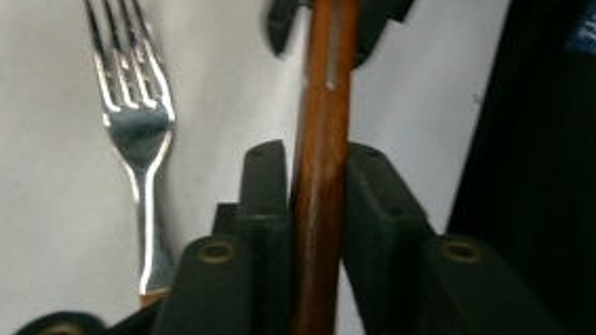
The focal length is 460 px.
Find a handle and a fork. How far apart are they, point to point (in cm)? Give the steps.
Handle: at (321, 146), depth ≈ 8.6 cm
Fork: at (135, 95), depth ≈ 16.4 cm
Offset across the image ≈ 6.1 cm
Depth offset = 16.4 − 8.6 = 7.8 cm
Distance = √(offset across the image² + depth offset²) = √(6.1² + 7.8²) = 9.9 cm
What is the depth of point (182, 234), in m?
0.157
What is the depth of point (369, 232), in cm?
7.4
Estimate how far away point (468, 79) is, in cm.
17.1
